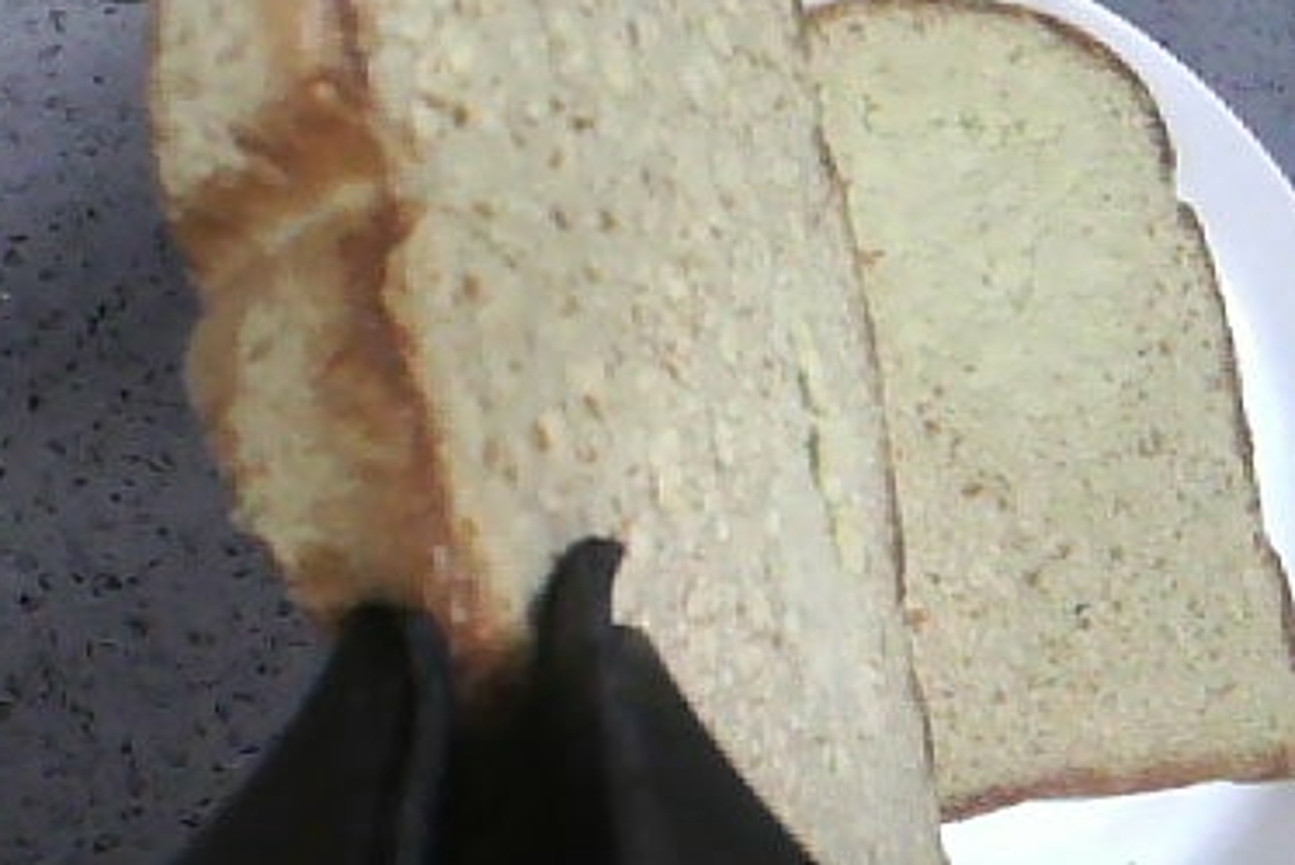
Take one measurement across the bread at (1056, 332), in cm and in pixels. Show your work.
True size: about 13.8 cm
Edge pixels: (997, 3), (1138, 790)
Apparent size = sqrt((1138 - 997)^2 + (790 - 3)^2) = 800 px
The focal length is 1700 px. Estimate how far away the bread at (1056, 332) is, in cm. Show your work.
Depth = focal length * true size / apparent size = 1700 * 13.8 / 800 = 29.3 cm
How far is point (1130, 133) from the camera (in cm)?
31.4
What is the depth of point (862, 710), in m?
0.156
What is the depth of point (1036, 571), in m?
0.283
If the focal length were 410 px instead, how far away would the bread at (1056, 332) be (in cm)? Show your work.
Depth = focal length * true size / apparent size = 410 * 13.8 / 800 = 7.1 cm
